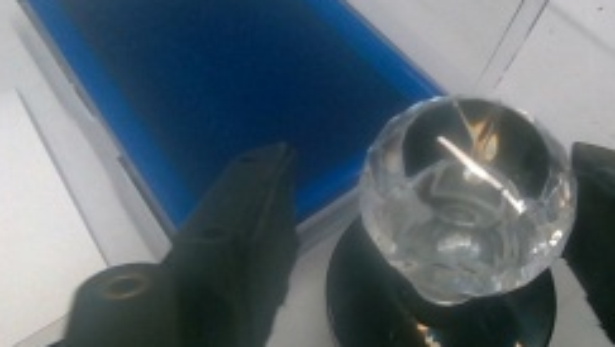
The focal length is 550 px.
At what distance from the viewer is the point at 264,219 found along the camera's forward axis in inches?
3.21

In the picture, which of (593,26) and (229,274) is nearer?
(229,274)

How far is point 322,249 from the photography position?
6.07 inches

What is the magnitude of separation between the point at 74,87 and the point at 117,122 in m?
0.03

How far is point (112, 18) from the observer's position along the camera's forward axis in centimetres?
19.1

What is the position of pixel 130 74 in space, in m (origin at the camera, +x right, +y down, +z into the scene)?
(-0.053, -0.030, 0.177)

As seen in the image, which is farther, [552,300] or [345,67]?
[345,67]

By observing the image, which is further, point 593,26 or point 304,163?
point 593,26

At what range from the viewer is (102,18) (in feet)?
0.63

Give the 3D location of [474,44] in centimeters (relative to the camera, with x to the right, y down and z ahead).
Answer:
(6.0, -4.7, 19.2)

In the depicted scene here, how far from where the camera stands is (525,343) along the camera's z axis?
0.310 ft

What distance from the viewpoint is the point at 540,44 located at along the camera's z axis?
190mm

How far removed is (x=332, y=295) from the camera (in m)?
0.11

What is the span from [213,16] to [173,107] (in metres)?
0.04

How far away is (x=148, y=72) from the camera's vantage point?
6.97 inches

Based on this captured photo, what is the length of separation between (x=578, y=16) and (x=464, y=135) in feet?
0.53

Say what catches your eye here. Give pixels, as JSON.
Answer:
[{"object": "clear knob", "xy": [469, 198]}]

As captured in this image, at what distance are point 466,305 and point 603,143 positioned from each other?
10.2cm
